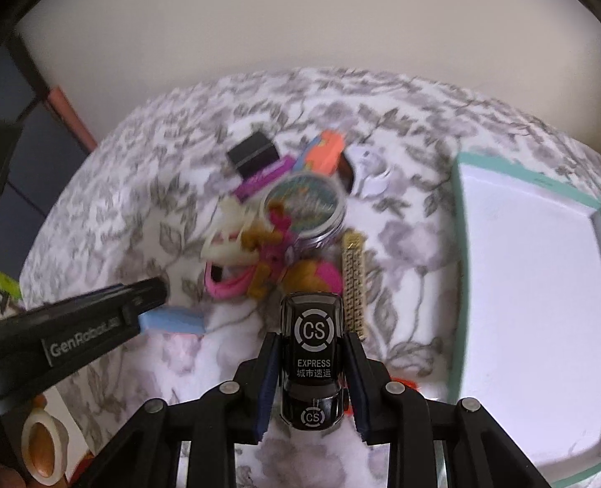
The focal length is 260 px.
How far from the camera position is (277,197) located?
0.213 metres

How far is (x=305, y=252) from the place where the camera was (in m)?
0.215

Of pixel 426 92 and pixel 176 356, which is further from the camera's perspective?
pixel 426 92

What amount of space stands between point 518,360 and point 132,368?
34.3 cm

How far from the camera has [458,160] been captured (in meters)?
0.195

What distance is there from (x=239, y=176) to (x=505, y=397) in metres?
0.334

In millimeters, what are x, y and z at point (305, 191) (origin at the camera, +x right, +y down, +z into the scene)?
(4, -45, 214)

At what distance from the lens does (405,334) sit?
164mm

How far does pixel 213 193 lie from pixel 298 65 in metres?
0.364

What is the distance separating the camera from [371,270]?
0.194 m

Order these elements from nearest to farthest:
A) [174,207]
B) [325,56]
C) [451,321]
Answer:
[451,321] → [174,207] → [325,56]

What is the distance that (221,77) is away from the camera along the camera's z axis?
0.521m

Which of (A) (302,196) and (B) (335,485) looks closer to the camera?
(B) (335,485)

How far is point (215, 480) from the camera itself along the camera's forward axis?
3.6cm

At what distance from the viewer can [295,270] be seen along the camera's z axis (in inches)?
6.59

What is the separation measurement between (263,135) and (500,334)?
0.978 ft

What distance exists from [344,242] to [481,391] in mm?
155

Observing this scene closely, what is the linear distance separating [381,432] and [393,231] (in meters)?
0.174

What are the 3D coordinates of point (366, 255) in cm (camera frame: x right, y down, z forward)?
(5.3, 0.9, 20.2)

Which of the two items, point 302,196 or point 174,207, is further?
point 174,207

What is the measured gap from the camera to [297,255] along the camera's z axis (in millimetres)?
166

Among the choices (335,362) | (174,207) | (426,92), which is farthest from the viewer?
(426,92)

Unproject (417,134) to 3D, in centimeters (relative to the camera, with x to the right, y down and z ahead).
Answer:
(13.7, -13.5, 26.4)
